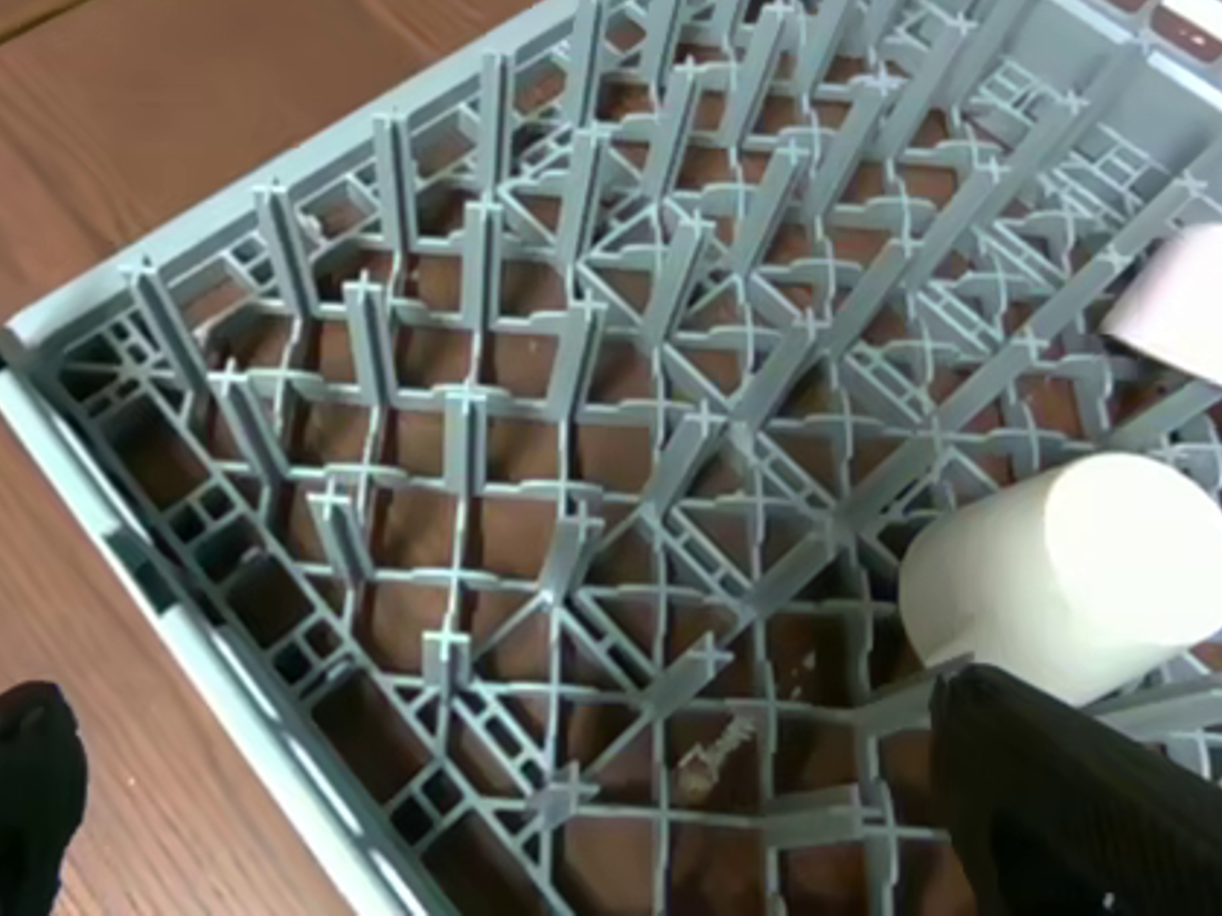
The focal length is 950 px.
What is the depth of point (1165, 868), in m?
0.062
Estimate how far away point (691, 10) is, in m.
0.495
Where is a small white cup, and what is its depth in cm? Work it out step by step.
Location: (1077, 577)
Endpoints: (1028, 483), (1114, 683)
Apparent size = sqrt((1114 - 1028)^2 + (683 - 483)^2) = 218 px
Physical size: about 6.5 cm
Distance = focal length * physical size / apparent size = 950 * 6.5 / 218 = 28.3 cm
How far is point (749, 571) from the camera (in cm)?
36.3
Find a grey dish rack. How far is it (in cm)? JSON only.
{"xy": [781, 190], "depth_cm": 39.2}
